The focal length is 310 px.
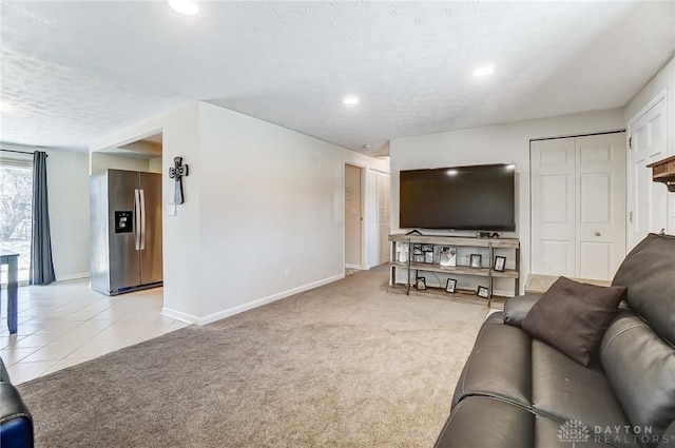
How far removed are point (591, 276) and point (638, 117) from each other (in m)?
1.83

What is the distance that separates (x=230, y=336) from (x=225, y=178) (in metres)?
1.69

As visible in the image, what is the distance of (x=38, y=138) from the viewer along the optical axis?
4633 millimetres

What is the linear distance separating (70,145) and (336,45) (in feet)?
17.7

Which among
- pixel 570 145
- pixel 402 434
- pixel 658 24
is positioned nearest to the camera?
pixel 402 434

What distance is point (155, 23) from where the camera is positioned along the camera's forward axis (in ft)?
6.21

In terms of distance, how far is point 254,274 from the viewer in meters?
3.86

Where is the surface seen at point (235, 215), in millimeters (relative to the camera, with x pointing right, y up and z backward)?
(-1187, 98, -3623)

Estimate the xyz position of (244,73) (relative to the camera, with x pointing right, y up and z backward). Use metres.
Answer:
(-0.78, 1.26, -2.59)

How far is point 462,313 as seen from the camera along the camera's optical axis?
3.61 meters

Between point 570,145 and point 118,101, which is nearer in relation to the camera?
point 118,101

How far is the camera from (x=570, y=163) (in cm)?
383

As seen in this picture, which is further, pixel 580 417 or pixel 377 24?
pixel 377 24

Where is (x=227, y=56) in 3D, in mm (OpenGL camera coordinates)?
(-819, 1246, -2309)

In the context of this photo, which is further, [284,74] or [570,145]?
[570,145]

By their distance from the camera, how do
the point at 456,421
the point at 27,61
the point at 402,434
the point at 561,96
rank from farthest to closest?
the point at 561,96, the point at 27,61, the point at 402,434, the point at 456,421

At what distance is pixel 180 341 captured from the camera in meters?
2.88

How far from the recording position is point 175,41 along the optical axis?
2100 millimetres

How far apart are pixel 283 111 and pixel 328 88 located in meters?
0.86

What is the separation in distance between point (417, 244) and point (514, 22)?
3.11 m

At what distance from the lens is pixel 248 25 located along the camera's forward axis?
1.92 metres

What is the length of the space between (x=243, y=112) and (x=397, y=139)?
239cm

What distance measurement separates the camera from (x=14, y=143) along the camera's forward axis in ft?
16.3
